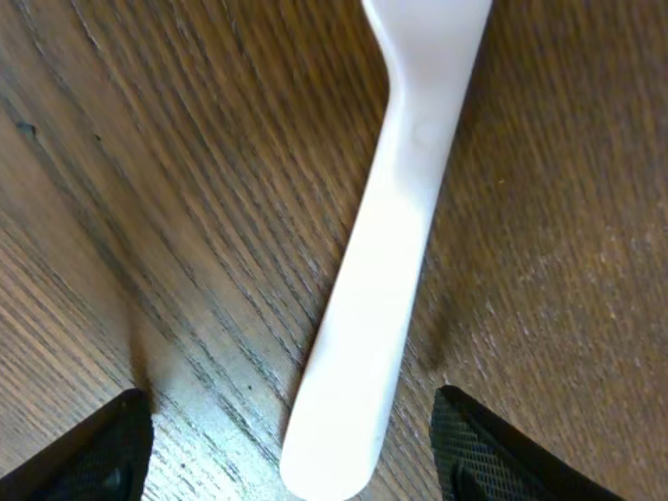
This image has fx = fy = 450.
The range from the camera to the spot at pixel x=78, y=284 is 3.3 inches.
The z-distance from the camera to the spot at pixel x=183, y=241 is 3.3 inches.
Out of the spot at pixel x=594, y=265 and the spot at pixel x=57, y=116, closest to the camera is the spot at pixel x=57, y=116.
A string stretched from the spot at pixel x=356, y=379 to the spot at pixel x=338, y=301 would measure 0.8 inches.
